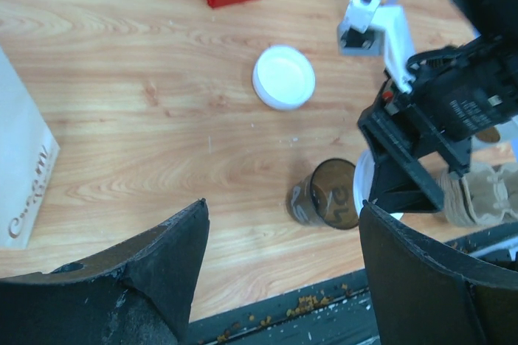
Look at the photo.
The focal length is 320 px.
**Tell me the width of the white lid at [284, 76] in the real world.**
91 mm

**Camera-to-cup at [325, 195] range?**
474 mm

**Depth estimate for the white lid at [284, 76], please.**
467 mm

